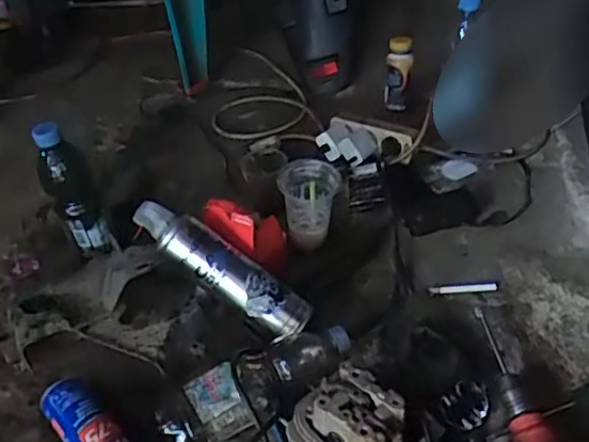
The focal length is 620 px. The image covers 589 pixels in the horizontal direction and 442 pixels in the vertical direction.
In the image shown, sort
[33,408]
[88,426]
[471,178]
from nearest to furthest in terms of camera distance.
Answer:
[88,426] → [33,408] → [471,178]

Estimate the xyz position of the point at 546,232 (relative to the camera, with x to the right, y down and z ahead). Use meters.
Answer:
(0.361, 0.016, 0.882)

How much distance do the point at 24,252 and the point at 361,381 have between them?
583mm

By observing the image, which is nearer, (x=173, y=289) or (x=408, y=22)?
(x=173, y=289)

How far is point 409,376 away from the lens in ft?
2.237

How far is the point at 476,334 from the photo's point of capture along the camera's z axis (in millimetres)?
759

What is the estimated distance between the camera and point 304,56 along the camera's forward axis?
1258 millimetres

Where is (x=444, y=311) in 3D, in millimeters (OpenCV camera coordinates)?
(194, 117, 798)

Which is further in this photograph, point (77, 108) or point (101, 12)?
point (101, 12)

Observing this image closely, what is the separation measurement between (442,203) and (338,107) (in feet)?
1.247

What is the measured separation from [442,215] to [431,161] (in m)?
0.129

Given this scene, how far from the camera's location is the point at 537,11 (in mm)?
1162

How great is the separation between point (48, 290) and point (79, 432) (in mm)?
206

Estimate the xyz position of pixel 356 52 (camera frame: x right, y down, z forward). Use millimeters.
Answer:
(125, -335, 1232)

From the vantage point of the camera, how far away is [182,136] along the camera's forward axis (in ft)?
3.767

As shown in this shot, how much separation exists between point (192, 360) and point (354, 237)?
299mm

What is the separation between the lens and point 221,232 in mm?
762

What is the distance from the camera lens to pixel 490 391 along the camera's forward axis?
2.307 feet

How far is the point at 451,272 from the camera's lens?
84.3cm

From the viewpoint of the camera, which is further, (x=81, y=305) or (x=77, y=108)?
(x=77, y=108)

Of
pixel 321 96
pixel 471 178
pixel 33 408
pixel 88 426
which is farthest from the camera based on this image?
pixel 321 96

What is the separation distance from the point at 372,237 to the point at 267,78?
20.75 inches

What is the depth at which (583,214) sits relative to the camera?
0.899 meters
